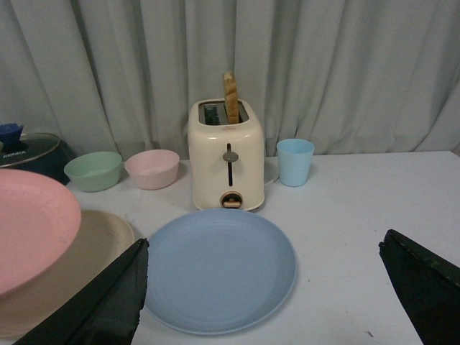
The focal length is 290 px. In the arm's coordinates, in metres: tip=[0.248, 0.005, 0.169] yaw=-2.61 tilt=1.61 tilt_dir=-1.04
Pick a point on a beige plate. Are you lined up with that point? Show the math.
Beige plate: at (94, 248)
Where the gripper would land if lowered straight down: below the picture
Error right in the picture ≈ -0.238 m
Error up in the picture ≈ 0.277 m
Picture right, in the arm's axes = (cos(yaw), sin(yaw)) = (cos(-2.61), sin(-2.61)) = (-0.862, -0.507)
Picture up, in the arm's axes = (-sin(yaw), cos(yaw)) = (0.507, -0.862)
Move = error right × picture right + error up × picture up = -0.238 × (-0.862, -0.507) + 0.277 × (0.507, -0.862) = (0.346, -0.118) m
Target = tip + move = (0.248, 0.005) + (0.346, -0.118) = (0.594, -0.113) m
Distance to move = √(0.346² + (-0.118)²) = 0.366 m
Lined up (within 0.02 m)? 0.366 ≥ 0.02, so no
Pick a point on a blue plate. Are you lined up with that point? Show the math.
Blue plate: at (219, 267)
Where the gripper would land if lowered straight down: below the picture
Error right in the picture ≈ -0.032 m
Error up in the picture ≈ 0.235 m
Picture right, in the arm's axes = (cos(yaw), sin(yaw)) = (cos(-2.61), sin(-2.61)) = (-0.862, -0.507)
Picture up, in the arm's axes = (-sin(yaw), cos(yaw)) = (0.507, -0.862)
Move = error right × picture right + error up × picture up = -0.032 × (-0.862, -0.507) + 0.235 × (0.507, -0.862) = (0.147, -0.186) m
Target = tip + move = (0.248, 0.005) + (0.147, -0.186) = (0.395, -0.181) m
Distance to move = √(0.147² + (-0.186)²) = 0.237 m
Lined up (within 0.02 m)? 0.237 ≥ 0.02, so no
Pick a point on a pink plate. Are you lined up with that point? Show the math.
Pink plate: at (32, 223)
Where the gripper would land if lowered straight down: below the picture
Error right in the picture ≈ -0.289 m
Error up in the picture ≈ 0.239 m
Picture right, in the arm's axes = (cos(yaw), sin(yaw)) = (cos(-2.61), sin(-2.61)) = (-0.862, -0.507)
Picture up, in the arm's axes = (-sin(yaw), cos(yaw)) = (0.507, -0.862)
Move = error right × picture right + error up × picture up = -0.289 × (-0.862, -0.507) + 0.239 × (0.507, -0.862) = (0.370, -0.059) m
Target = tip + move = (0.248, 0.005) + (0.370, -0.059) = (0.618, -0.054) m
Distance to move = √(0.370² + (-0.059)²) = 0.375 m
Lined up (within 0.02 m)? 0.375 ≥ 0.02, so no
